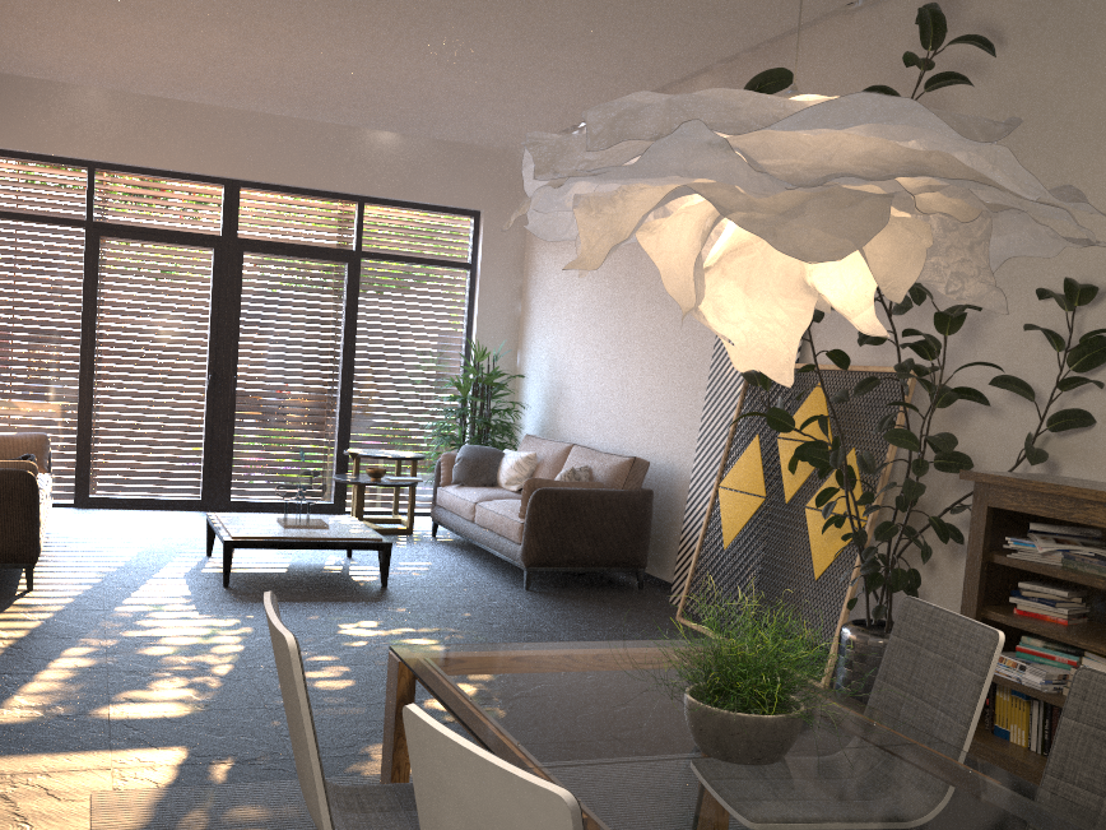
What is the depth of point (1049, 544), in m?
4.498
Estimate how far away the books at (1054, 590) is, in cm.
451.7
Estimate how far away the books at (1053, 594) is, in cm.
452.3
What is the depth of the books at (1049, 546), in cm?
449.6
